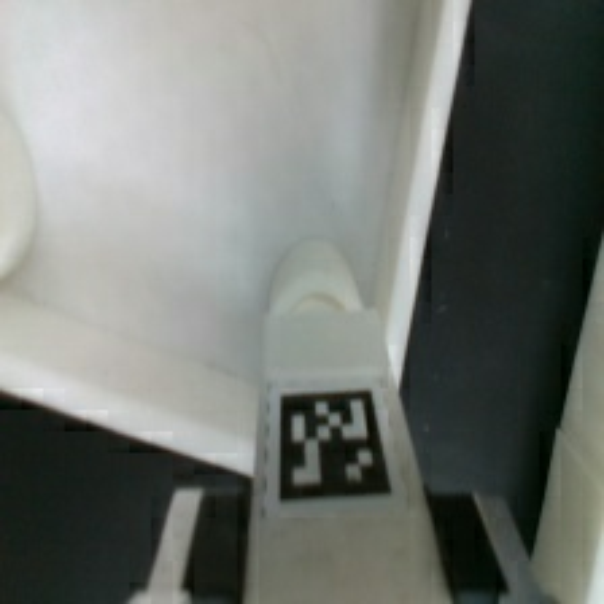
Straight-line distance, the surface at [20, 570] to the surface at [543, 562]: 21.1 centimetres.
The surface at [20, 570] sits 17.6 centimetres from the camera.
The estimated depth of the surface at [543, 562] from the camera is 16.6 centimetres.
